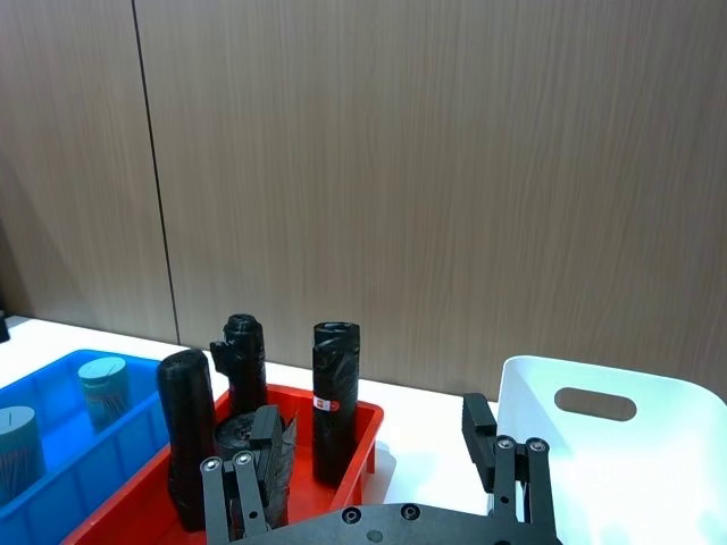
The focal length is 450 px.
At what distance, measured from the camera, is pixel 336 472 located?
1.456 feet

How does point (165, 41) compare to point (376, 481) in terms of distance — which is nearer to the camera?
point (376, 481)

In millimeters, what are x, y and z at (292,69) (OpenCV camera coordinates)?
(-86, -253, 554)

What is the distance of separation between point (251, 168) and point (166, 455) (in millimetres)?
375

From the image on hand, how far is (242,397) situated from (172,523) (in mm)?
125

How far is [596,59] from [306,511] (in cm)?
53.5

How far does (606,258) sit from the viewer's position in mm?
506

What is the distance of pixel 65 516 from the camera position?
386 millimetres

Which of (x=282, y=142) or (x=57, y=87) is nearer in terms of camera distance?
(x=282, y=142)

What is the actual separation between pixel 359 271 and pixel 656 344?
0.37 meters

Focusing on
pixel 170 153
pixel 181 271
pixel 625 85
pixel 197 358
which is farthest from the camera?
pixel 181 271

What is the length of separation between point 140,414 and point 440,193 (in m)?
0.41

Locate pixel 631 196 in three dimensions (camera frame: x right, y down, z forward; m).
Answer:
(0.291, -0.082, 0.480)

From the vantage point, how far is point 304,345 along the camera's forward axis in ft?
2.20

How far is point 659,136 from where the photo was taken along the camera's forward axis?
456 mm

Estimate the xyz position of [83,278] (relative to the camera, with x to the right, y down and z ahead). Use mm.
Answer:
(-478, 10, 763)

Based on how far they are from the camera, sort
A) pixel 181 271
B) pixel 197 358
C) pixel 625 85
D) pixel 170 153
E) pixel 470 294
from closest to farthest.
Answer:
pixel 197 358 < pixel 625 85 < pixel 470 294 < pixel 170 153 < pixel 181 271

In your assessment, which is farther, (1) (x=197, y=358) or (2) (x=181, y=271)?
(2) (x=181, y=271)

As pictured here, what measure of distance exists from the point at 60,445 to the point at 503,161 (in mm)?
603

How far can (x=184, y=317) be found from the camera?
0.72 meters

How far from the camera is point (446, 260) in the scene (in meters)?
0.57

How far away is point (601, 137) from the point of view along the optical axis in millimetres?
472

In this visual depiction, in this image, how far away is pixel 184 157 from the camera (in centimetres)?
63.7
